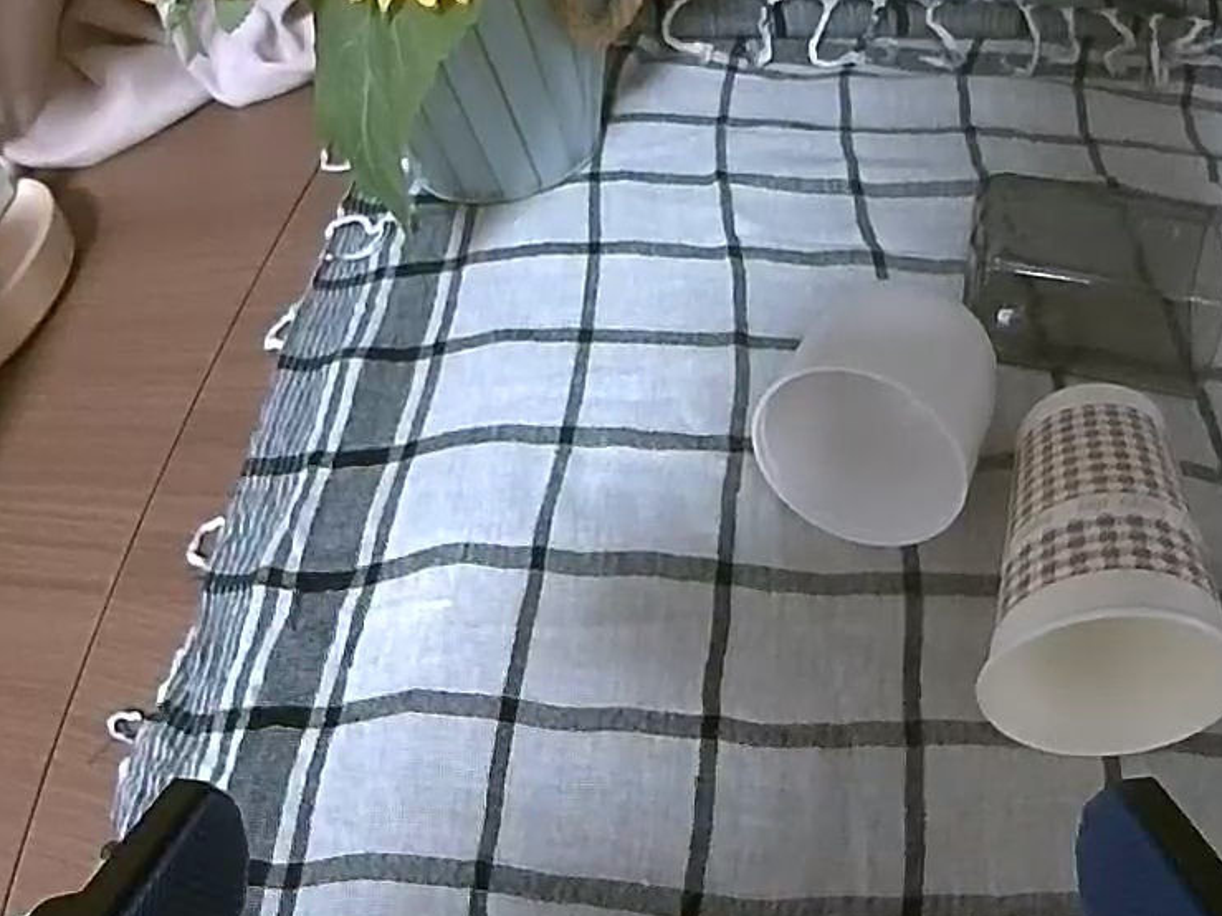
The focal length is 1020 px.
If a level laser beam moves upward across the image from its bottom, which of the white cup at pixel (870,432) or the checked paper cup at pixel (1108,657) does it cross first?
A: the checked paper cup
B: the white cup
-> A
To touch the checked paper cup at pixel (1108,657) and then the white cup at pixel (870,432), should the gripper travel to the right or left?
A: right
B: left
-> B
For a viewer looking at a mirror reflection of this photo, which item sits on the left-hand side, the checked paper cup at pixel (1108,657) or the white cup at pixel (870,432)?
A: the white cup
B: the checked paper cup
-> B
